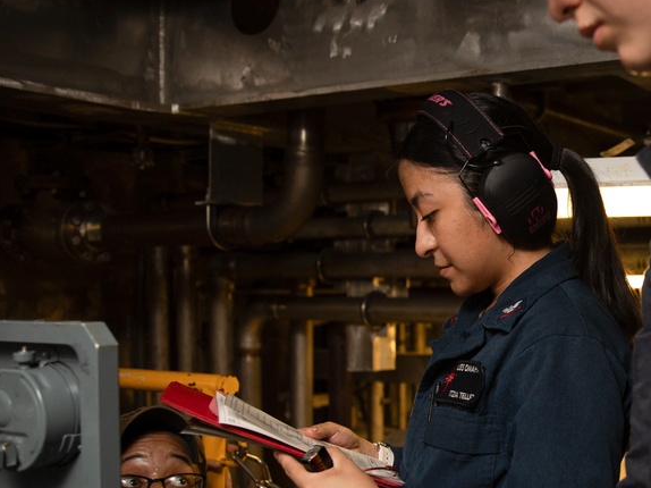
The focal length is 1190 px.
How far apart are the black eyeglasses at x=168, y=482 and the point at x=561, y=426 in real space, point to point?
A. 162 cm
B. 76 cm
B
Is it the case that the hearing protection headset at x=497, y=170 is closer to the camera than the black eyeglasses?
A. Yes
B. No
A
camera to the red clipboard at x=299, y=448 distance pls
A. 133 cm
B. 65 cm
A
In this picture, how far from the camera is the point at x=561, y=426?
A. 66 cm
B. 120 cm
B
